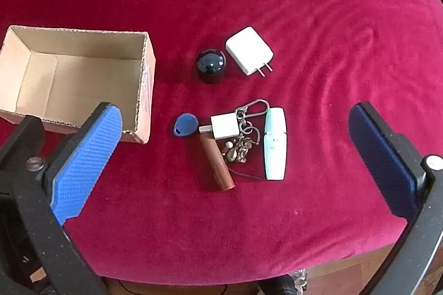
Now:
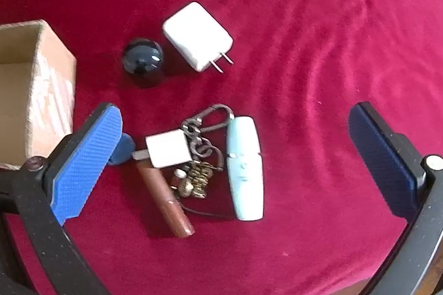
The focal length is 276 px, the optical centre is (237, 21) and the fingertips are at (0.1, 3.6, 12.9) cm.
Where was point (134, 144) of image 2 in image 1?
[198, 122]
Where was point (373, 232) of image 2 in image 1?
[359, 206]
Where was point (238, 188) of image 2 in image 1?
[268, 156]
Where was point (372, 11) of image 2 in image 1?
[377, 42]
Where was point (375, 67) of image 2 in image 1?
[374, 84]
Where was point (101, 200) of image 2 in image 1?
[167, 162]
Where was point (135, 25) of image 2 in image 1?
[203, 39]
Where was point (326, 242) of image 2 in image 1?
[326, 208]
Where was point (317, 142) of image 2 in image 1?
[326, 133]
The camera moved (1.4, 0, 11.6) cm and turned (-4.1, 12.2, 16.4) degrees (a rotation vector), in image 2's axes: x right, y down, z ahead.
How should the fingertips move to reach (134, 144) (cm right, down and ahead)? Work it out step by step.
In image 1: (198, 122)
Lens distortion: too large to triangulate
Depth ≈ 21.0 cm
Right of the camera ≈ -8.9 cm
Down from the camera ≈ 10.6 cm
From the fingertips = (right, down, depth) − fingertips = (-8.9, 10.6, 21.0) − (0.1, 3.6, 12.9) = (-9.0, 7.0, 8.1) cm
Would the fingertips close on that exact spot? no
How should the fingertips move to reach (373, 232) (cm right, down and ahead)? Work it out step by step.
In image 1: (359, 206)
Lens distortion: too large to triangulate
Depth ≈ 18.8 cm
Right of the camera ≈ 13.5 cm
Down from the camera ≈ 20.9 cm
From the fingertips = (right, down, depth) − fingertips = (13.5, 20.9, 18.8) − (0.1, 3.6, 12.9) = (13.4, 17.3, 5.9) cm
Would the fingertips close on that exact spot? no
